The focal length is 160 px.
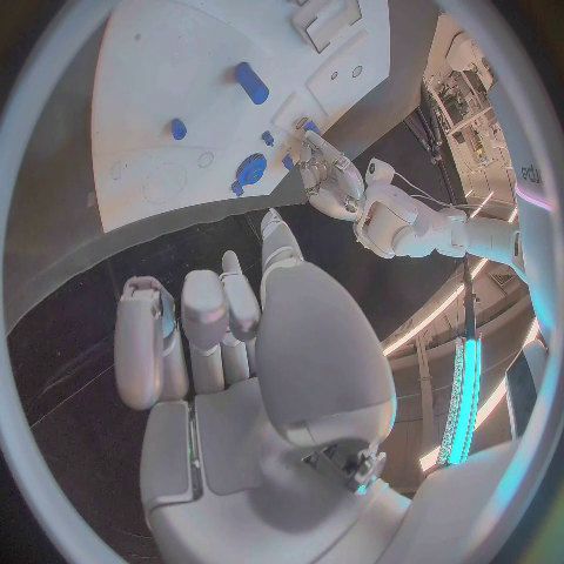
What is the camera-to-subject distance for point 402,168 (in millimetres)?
547

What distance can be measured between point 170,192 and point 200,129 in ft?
0.320

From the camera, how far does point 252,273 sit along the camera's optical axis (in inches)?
35.44

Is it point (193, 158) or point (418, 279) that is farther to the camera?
point (418, 279)

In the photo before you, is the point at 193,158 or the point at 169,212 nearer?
the point at 193,158

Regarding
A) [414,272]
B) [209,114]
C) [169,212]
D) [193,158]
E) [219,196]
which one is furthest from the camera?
[414,272]

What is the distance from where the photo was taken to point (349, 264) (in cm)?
97.0

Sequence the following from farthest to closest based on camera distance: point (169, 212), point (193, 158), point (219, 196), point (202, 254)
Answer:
point (202, 254) > point (219, 196) > point (169, 212) > point (193, 158)

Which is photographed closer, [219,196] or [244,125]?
[244,125]

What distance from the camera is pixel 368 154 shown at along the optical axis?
56.5 centimetres

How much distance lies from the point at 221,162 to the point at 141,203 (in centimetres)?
12.9

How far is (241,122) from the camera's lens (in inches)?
6.62

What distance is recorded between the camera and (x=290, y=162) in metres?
0.311

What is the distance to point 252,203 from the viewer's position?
42.7cm

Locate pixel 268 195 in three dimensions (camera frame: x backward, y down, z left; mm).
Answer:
(-445, -206, 23)

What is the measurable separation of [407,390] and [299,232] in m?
2.733

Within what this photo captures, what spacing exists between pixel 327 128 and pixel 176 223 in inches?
14.09

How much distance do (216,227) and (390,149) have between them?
93.4 centimetres

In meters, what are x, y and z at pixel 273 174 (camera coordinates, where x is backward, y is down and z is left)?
(-0.350, -0.208, 0.008)

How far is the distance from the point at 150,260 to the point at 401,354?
131.49 inches

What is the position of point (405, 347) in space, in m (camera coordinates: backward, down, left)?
(-2.073, 0.886, -2.199)

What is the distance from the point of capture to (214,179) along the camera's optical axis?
237mm

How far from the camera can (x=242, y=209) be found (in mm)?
418
